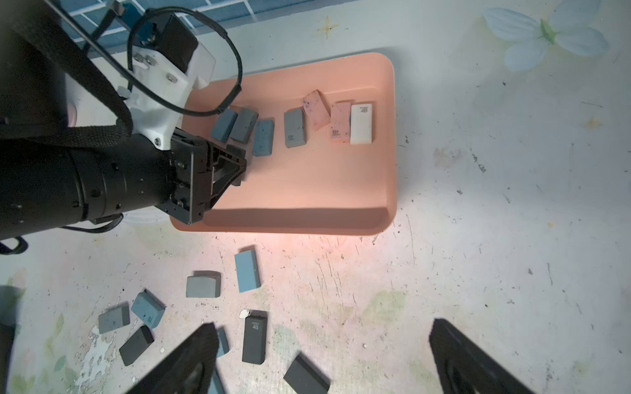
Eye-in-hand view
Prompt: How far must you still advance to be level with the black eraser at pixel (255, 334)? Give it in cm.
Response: 10.4

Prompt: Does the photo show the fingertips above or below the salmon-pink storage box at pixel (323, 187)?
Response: below

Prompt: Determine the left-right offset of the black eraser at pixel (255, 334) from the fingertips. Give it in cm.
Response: 7.4 left

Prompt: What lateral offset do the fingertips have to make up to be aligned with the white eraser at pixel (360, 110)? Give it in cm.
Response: 5.0 right

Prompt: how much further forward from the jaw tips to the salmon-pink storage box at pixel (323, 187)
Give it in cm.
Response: 19.2

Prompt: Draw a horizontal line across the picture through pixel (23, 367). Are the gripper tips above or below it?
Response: above

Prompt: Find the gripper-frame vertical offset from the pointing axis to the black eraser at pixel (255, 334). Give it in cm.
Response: 15.4 down

